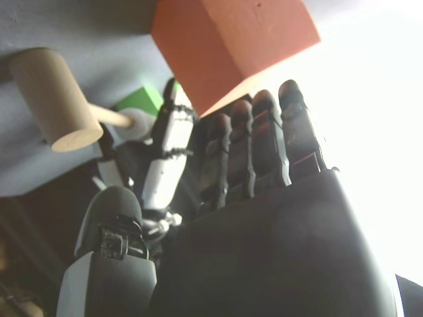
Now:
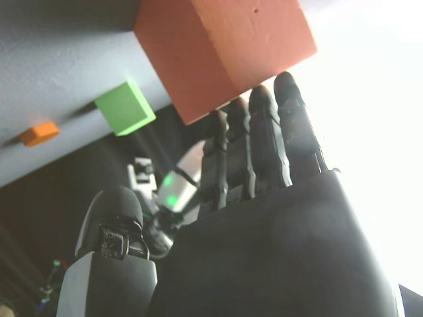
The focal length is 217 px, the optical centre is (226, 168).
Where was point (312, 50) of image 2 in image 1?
[315, 39]
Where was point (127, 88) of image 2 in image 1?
[144, 93]
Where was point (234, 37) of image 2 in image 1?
[239, 28]
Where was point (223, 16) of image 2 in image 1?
[228, 10]
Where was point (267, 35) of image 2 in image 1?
[270, 26]
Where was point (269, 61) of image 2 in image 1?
[272, 48]
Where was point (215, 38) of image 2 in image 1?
[222, 29]
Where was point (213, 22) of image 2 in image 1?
[219, 16]
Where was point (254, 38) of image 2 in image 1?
[258, 28]
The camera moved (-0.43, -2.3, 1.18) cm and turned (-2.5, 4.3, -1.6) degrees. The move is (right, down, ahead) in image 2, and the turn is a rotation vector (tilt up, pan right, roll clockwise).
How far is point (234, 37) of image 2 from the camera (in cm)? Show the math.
Match in image 1: (239, 28)
Lens distortion: small
Corrected for the turn = (239, 28) rotated by (2.5, -4.3, 1.6) degrees = (227, 15)
Disparity in y = 15 − 37 = -22 px
Pixels from centre = 15 − 168 = -153 px
Depth = (focal length × move down − pixels from centre × move ahead) ÷ disparity = (217 × (-2.3) − (-153) × 1.18) ÷ (-22) = (-499.1 − (-180.54)) ÷ (-22) = -318.56 ÷ (-22) = 14.5 cm
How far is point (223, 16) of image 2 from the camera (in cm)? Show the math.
Match in image 1: (228, 10)
Lens distortion: small
Corrected for the turn = (228, 10) rotated by (2.5, -4.3, 1.6) degrees = (216, -5)
Disparity in y = -5 − 16 = -21 px
Pixels from centre = -5 − 168 = -173 px
Depth = (focal length × move down − pixels from centre × move ahead) ÷ disparity = (217 × (-2.3) − (-173) × 1.18) ÷ (-21) = (-499.1 − (-204.14)) ÷ (-21) = -294.96 ÷ (-21) = 14.0 cm
